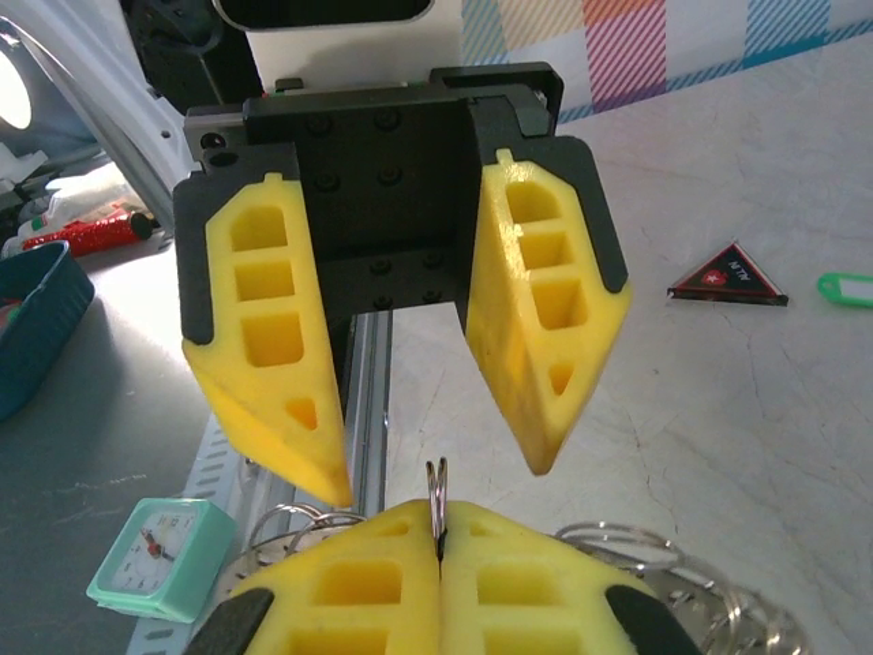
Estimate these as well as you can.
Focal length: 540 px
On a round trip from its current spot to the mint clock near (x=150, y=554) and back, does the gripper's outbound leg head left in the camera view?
yes
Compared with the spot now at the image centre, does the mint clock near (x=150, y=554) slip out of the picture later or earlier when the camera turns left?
later
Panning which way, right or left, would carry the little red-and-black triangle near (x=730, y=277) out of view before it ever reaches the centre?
left
